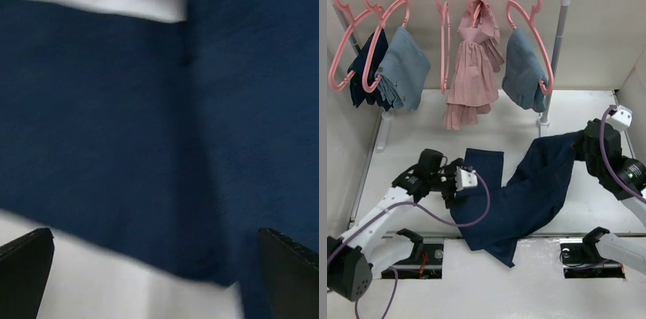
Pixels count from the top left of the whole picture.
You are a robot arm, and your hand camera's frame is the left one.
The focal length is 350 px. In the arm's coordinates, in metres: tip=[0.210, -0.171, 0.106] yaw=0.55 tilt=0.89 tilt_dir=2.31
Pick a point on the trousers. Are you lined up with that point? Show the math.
Trousers: pixel (146, 132)
Where the gripper would land if it went straight down: (186, 220)
Error right in the image: about -0.025 m
Error up in the image: about 0.059 m
Image right, in the arm's axes = (cos(yaw), sin(yaw)) = (cos(0.55), sin(0.55)) = (0.853, 0.523)
Image up, in the arm's axes = (-sin(yaw), cos(yaw)) = (-0.523, 0.853)
Move = error right * image right + error up * image up = -0.025 * (0.853, 0.523) + 0.059 * (-0.523, 0.853) = (-0.052, 0.037) m
Target = tip + move = (0.210, -0.171) + (-0.052, 0.037) = (0.158, -0.134) m
Length of the move = sqrt((-0.052)^2 + 0.037^2) = 0.064 m
Lined up (within 0.02 m)? 0.064 >= 0.02, so no
